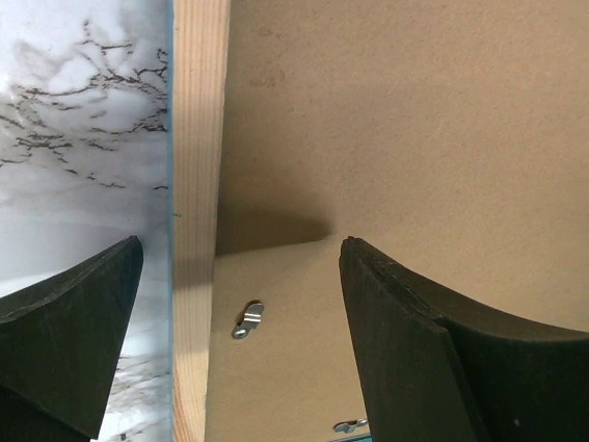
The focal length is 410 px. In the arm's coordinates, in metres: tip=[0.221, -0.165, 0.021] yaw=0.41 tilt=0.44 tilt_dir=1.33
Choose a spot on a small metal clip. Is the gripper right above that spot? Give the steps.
Small metal clip: at (250, 319)
Where the gripper would land: (236, 235)
Error right in the picture ≈ 0.004 m
Error up in the picture ≈ -0.048 m
Picture right, in the arm's axes = (cos(yaw), sin(yaw)) = (cos(0.41), sin(0.41)) = (0.917, 0.399)
Picture up, in the arm's axes = (-sin(yaw), cos(yaw)) = (-0.399, 0.917)
Move = error right × picture right + error up × picture up = 0.004 × (0.917, 0.399) + (-0.048) × (-0.399, 0.917) = (0.023, -0.042) m
Goal = tip + move = (0.221, -0.165) + (0.023, -0.042) = (0.244, -0.207) m
Length of the move = √(0.023² + (-0.042)²) = 0.048 m
Lined up (within 0.02 m)? 0.048 ≥ 0.02, so no
